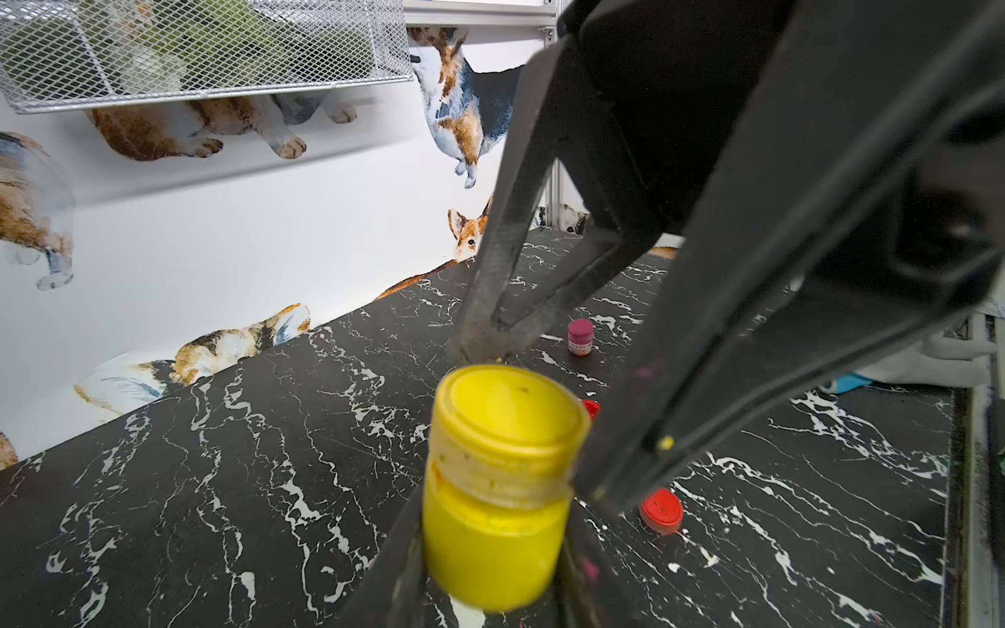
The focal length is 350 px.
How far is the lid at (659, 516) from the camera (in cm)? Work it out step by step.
Real span ≈ 3.4 cm
Opposite edges: (649, 527), (677, 499)
Span in pixels = sqrt((677 - 649)^2 + (527 - 499)^2) = 40 px
Distance from the camera = focal length * real span / span in pixels = 350 * 3.4 / 40 = 29.8 cm
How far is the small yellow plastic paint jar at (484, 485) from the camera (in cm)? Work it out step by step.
Real span ≈ 3.0 cm
Opposite edges: (426, 471), (569, 505)
Span in pixels = sqrt((569 - 426)^2 + (505 - 471)^2) = 147 px
Distance from the camera = focal length * real span / span in pixels = 350 * 3.0 / 147 = 7.1 cm
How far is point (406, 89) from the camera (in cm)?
62.4
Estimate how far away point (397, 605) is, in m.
0.06
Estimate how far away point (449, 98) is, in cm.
67.8
